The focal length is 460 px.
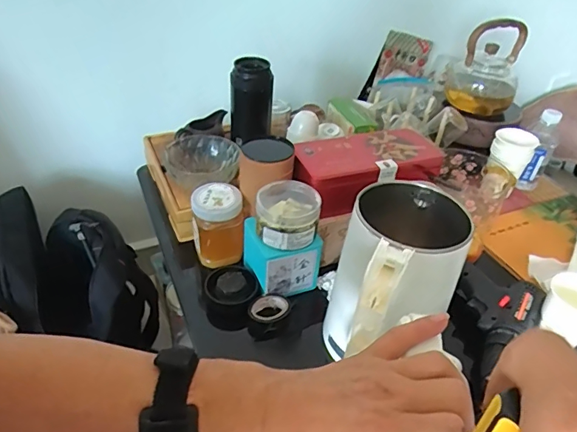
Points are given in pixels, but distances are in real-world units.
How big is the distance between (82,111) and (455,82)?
0.79 metres

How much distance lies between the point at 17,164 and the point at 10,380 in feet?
3.66

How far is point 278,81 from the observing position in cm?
112.3

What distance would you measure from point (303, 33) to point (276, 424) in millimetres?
912

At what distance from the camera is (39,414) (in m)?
0.26

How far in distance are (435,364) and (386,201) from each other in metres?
0.24

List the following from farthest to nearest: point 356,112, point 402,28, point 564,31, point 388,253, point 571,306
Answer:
point 564,31
point 402,28
point 356,112
point 571,306
point 388,253

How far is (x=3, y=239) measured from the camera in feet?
2.44

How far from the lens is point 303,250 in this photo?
59.9 centimetres

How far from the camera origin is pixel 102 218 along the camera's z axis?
0.73 m

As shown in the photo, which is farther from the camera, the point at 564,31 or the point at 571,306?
the point at 564,31

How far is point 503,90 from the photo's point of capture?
2.974 feet

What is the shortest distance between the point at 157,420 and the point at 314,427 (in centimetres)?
9.7

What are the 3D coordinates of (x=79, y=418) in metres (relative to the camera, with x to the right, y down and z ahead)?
(-0.122, 0.119, 0.269)

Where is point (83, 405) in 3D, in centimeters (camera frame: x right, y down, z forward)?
(-12.0, 11.1, 27.0)

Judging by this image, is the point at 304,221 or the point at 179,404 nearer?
the point at 179,404

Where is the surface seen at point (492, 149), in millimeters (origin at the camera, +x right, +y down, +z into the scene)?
(364, -119, 825)

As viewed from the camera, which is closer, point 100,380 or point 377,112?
point 100,380

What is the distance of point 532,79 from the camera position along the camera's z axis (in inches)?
56.09

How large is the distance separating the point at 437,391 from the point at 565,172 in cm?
126.9

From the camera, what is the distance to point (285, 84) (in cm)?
114.3

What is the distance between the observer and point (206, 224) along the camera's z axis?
2.081ft

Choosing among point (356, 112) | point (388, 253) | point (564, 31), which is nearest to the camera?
point (388, 253)
